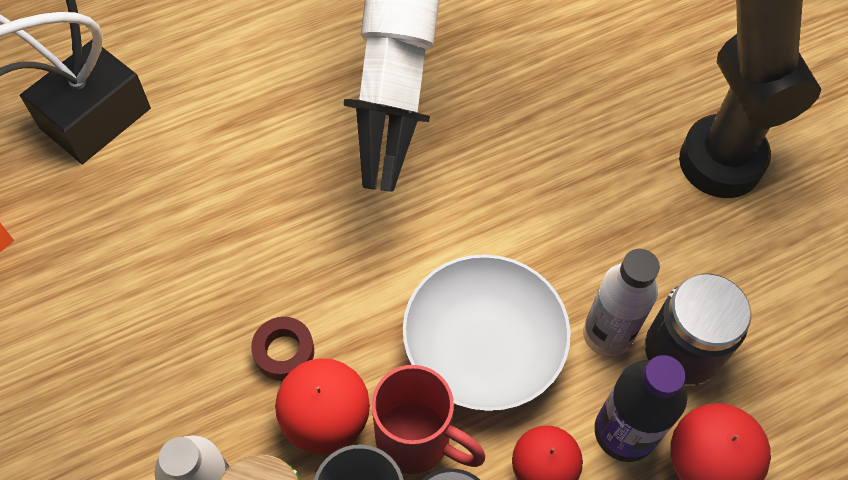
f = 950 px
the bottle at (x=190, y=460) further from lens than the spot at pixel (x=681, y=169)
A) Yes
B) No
B
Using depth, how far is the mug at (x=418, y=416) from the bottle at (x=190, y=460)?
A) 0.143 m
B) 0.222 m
B
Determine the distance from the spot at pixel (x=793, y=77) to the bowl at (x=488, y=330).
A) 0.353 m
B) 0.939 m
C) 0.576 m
A
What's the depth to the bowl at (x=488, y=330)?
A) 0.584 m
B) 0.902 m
B
